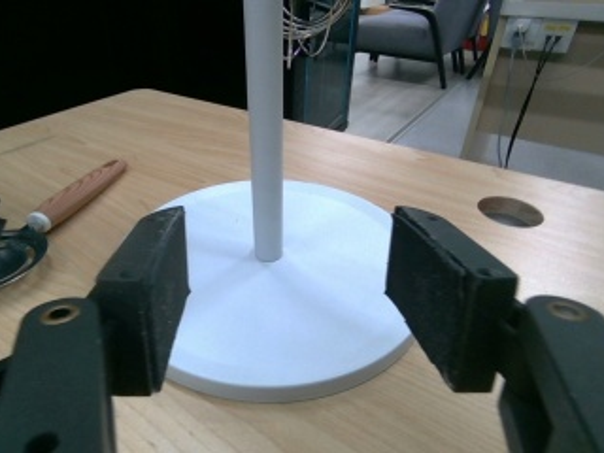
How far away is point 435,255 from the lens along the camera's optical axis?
8.9cm

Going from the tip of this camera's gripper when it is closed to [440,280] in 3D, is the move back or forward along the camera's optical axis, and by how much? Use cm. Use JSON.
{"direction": "back", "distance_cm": 2.6}

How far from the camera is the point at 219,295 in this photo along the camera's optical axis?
243mm

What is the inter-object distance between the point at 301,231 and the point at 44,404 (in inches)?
10.01

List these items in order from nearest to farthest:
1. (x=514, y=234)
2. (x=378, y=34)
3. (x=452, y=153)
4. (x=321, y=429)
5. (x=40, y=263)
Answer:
(x=321, y=429)
(x=40, y=263)
(x=514, y=234)
(x=452, y=153)
(x=378, y=34)

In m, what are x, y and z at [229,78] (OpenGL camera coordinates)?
(-0.251, 0.509, -1.387)

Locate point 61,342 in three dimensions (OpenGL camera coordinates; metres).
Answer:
(-0.036, -0.018, -0.059)

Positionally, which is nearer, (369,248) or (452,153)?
(369,248)

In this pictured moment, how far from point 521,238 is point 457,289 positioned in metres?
0.28

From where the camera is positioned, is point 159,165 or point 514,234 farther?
point 159,165

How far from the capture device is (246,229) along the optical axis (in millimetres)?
299

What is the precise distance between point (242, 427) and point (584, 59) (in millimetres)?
1434

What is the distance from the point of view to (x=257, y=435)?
18.4 centimetres

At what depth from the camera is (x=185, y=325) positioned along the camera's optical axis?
222 millimetres

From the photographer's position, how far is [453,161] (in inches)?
17.35

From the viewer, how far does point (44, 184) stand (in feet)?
1.20

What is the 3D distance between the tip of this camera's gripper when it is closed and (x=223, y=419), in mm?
119

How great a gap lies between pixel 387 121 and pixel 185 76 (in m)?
1.42

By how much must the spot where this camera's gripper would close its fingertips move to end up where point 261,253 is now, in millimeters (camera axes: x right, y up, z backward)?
(-26, -12, -156)

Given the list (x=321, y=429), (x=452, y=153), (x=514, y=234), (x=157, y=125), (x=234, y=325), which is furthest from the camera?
(x=452, y=153)

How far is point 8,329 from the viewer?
22.3 cm

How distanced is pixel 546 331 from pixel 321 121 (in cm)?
202.5

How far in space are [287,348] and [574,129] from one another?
1429mm

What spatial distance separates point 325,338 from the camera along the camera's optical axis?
21.9 centimetres

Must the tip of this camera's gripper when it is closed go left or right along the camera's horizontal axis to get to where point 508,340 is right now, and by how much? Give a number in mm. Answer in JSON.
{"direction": "right", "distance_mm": 39}

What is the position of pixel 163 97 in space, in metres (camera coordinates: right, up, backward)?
(-0.209, 0.195, -0.599)
